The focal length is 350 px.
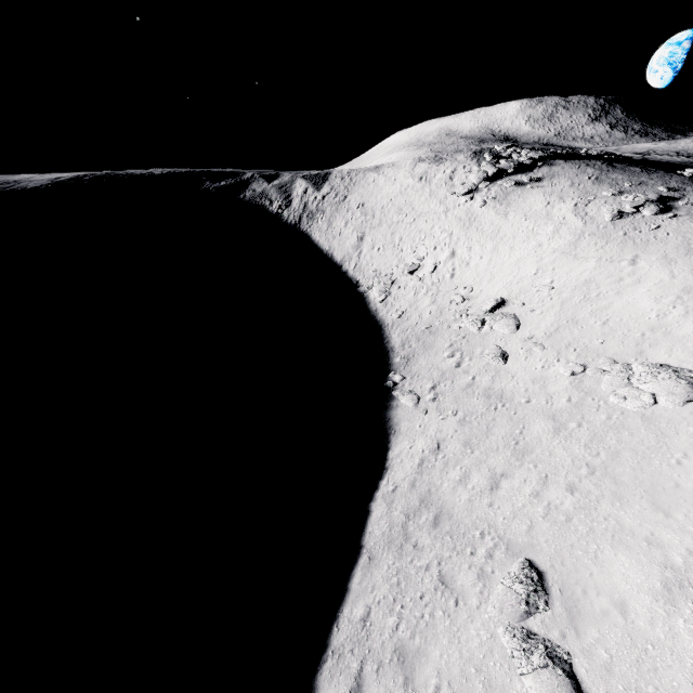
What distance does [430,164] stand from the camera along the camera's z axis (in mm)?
39062

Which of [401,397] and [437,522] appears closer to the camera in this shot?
[437,522]

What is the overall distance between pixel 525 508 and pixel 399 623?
522cm

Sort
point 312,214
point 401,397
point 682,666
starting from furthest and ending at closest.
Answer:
1. point 312,214
2. point 401,397
3. point 682,666

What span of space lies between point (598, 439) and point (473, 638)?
823 cm

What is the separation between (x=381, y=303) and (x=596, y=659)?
24.2 m

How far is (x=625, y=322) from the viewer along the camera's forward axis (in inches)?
691

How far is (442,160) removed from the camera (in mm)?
39656

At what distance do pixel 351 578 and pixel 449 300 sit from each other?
20279 mm

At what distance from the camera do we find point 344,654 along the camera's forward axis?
8.33m

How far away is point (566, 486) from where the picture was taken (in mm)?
11203

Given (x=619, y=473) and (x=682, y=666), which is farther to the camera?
(x=619, y=473)

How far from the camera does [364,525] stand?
12.0 meters

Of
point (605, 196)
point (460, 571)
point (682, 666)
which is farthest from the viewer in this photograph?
point (605, 196)

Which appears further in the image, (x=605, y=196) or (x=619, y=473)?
(x=605, y=196)

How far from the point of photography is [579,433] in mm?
12945

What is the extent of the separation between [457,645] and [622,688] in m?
3.05

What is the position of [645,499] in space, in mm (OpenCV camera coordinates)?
(8566, 4384, 9914)

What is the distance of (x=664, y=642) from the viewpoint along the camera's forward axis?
704 cm

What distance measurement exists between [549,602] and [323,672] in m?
5.62

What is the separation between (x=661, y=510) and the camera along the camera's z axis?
9500 mm

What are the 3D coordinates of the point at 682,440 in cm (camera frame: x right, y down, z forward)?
(1076, 300, 1109)

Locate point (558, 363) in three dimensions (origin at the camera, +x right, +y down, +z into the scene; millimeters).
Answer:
(10500, 833, 17188)
